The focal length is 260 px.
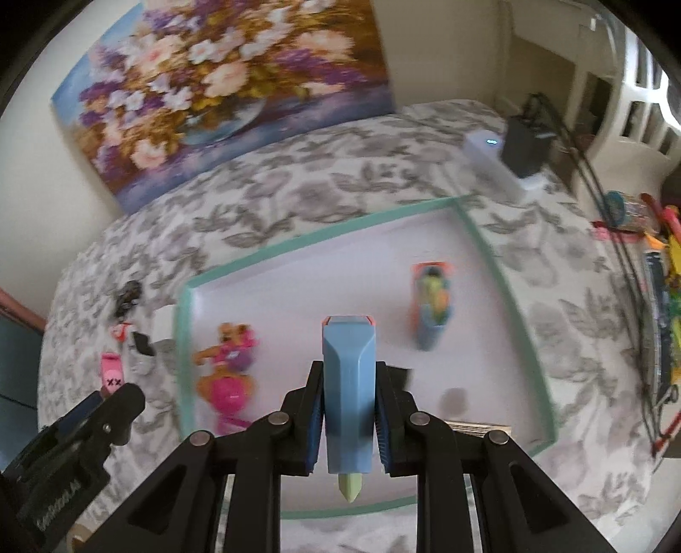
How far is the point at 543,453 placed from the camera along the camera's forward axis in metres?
0.14

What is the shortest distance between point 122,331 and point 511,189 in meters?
0.52

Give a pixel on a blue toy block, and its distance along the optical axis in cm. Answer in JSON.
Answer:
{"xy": [348, 383], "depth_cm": 8.4}

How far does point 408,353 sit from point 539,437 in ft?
0.45

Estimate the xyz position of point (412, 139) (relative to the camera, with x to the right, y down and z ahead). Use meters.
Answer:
(0.094, -0.227, 0.311)

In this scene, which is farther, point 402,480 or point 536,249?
point 536,249

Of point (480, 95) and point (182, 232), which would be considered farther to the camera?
point (480, 95)

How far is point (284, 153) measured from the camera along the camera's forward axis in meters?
0.35

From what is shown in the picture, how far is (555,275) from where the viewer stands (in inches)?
7.83

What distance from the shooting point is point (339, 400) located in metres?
0.08

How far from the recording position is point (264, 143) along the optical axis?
0.37m

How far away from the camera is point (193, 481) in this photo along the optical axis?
45 mm

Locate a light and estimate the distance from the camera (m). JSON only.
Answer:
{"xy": [489, 157], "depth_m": 0.240}

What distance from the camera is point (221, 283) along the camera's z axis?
0.26 m

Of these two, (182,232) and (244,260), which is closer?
(244,260)

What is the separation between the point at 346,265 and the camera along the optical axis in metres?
0.24

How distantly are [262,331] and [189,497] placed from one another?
0.20 meters

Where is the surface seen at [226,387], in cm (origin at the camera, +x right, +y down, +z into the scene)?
(-9.3, 6.8, 18.2)

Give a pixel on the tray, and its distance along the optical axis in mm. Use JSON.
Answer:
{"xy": [499, 282], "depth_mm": 188}

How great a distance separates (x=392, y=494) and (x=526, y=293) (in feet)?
0.68

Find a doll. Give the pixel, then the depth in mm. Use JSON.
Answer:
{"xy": [227, 369], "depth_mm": 200}
